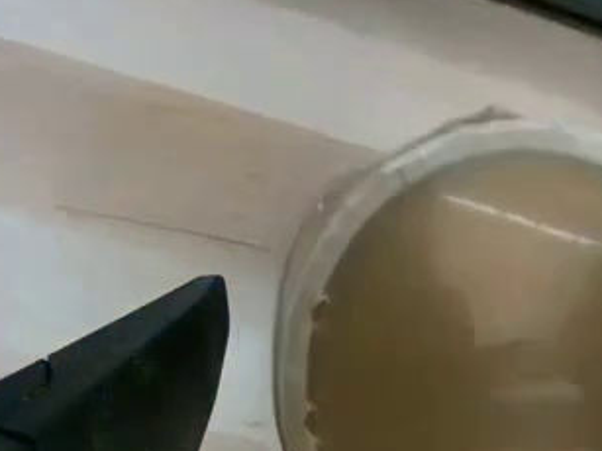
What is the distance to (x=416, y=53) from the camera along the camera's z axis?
7.02 inches

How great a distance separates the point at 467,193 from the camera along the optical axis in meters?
0.070

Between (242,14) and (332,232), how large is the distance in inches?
4.87

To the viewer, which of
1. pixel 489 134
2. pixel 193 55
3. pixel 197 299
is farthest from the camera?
pixel 193 55

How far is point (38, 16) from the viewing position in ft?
0.584

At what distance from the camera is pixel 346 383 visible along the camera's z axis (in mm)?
73

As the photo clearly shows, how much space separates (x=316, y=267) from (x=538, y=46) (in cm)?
13.8

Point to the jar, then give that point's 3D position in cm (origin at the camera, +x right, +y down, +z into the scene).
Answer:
[516, 332], at (2.5, 1.2, 7.1)

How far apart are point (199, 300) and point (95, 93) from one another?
0.103 metres

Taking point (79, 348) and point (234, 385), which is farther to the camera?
point (234, 385)

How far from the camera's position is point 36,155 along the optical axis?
0.588ft

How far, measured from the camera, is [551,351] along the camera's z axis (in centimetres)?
7.1

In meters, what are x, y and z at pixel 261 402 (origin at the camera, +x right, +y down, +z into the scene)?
(-0.010, 0.049, 0.182)

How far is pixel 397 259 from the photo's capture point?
0.235ft

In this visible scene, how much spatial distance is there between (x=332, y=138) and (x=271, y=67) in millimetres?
26

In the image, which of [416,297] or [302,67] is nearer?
[416,297]

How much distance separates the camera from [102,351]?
0.081 meters

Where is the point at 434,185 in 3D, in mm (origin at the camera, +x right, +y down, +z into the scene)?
(15, -4, 70)
